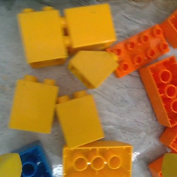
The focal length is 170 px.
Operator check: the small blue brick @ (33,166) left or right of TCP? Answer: Left for the small blue brick @ (33,166).
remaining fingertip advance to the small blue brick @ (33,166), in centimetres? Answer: 4.0 centimetres from the fingertips.
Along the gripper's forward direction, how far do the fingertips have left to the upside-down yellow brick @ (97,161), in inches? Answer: The upside-down yellow brick @ (97,161): 2.0 inches.
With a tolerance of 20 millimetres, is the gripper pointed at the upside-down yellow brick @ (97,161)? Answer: Nope
